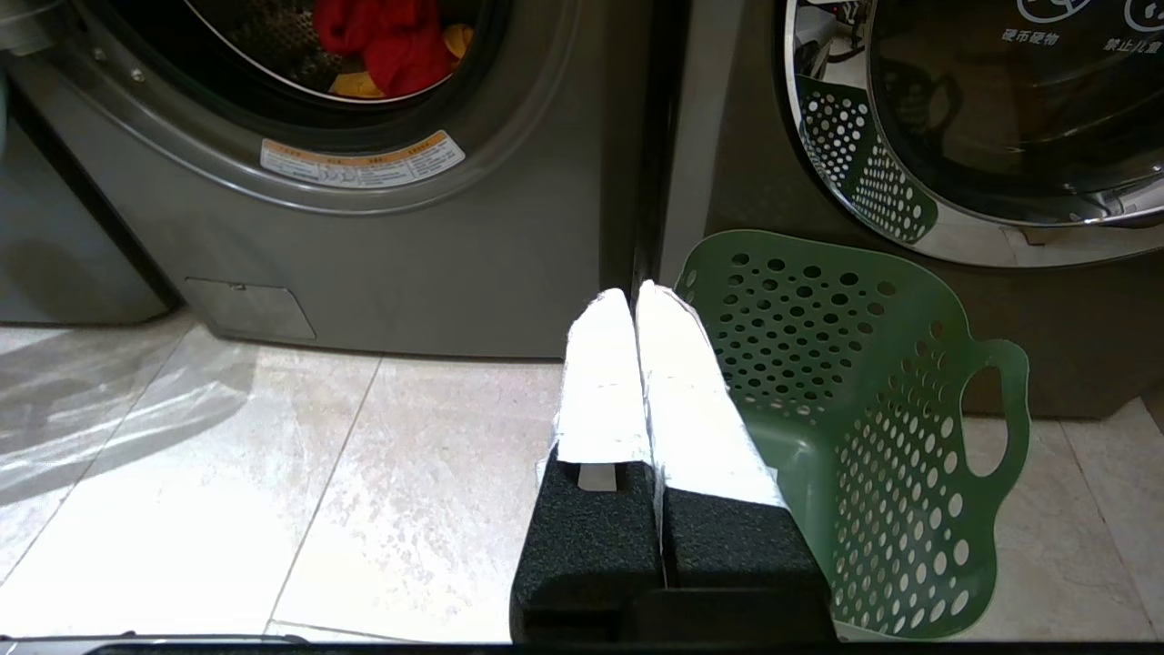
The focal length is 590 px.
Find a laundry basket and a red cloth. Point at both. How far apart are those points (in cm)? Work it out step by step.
Laundry basket: at (850, 356), depth ≈ 69.6 cm
Red cloth: at (386, 30), depth ≈ 73.4 cm
Gap across the image ≈ 69.5 cm
Depth gap = 73.4 - 69.6 = 3.8 cm
Total distance = √(gap across the image² + depth gap²) = √(69.5² + 3.8²) = 69.6 cm
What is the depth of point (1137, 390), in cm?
77.1
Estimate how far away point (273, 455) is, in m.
0.802
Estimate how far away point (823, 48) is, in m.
0.472
